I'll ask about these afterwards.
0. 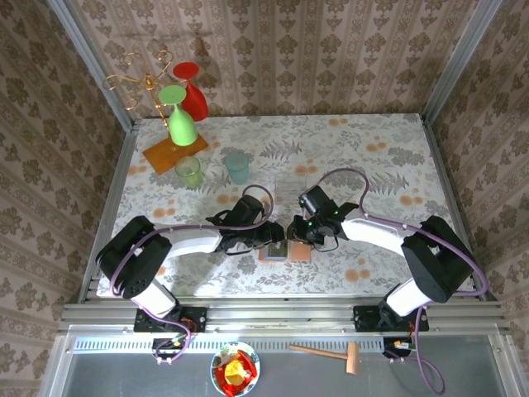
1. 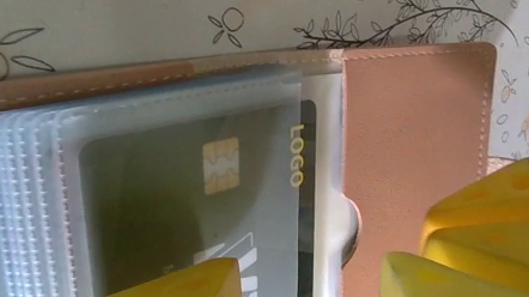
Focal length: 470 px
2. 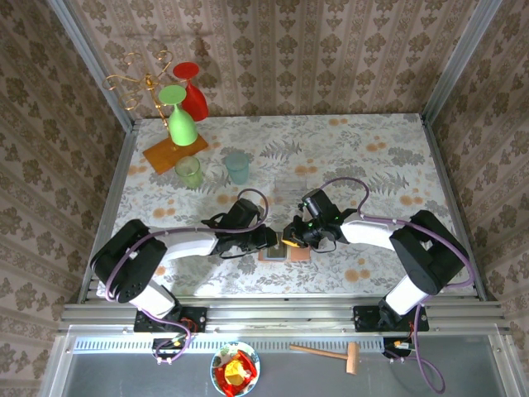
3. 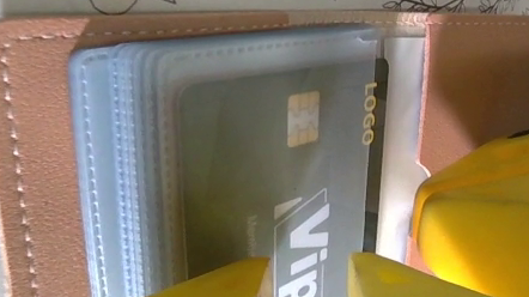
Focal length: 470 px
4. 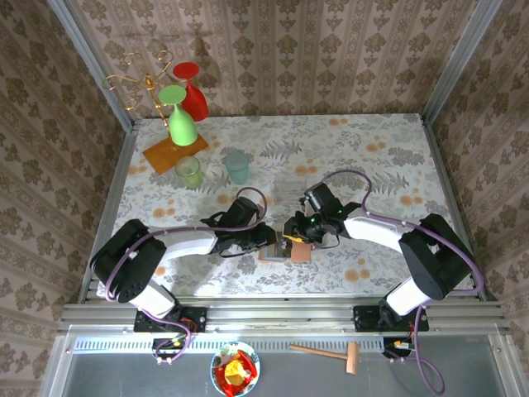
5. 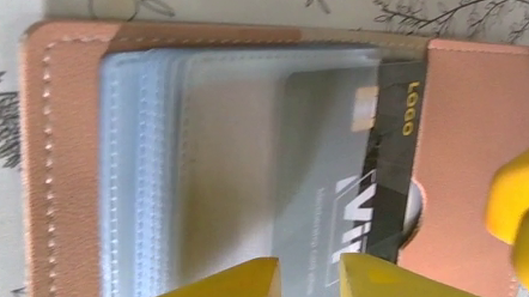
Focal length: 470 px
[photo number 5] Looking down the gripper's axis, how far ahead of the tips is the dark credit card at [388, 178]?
38 millimetres.
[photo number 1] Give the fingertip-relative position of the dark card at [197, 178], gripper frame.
23 millimetres left, 19 millimetres up, 8 millimetres forward.
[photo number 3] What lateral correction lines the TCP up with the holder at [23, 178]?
49 millimetres left.
